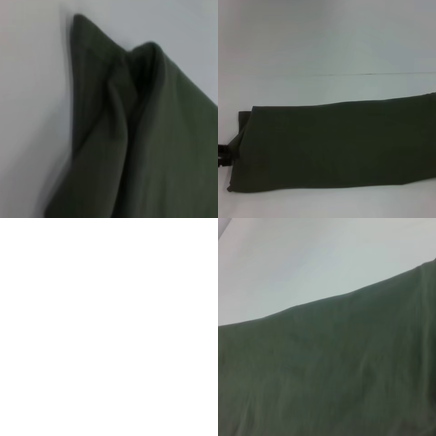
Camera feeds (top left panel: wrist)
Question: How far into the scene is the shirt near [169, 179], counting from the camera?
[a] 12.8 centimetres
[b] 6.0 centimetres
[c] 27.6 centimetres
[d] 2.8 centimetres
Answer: [c]

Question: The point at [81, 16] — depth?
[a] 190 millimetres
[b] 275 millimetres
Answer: [b]

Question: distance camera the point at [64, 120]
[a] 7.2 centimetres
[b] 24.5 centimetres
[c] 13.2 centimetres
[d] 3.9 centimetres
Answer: [b]

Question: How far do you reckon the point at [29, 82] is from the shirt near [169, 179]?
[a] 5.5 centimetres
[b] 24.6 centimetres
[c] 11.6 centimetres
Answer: [c]

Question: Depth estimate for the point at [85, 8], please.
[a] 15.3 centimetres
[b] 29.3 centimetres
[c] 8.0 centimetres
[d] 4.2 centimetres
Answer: [b]

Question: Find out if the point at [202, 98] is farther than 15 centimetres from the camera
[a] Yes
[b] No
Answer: [a]

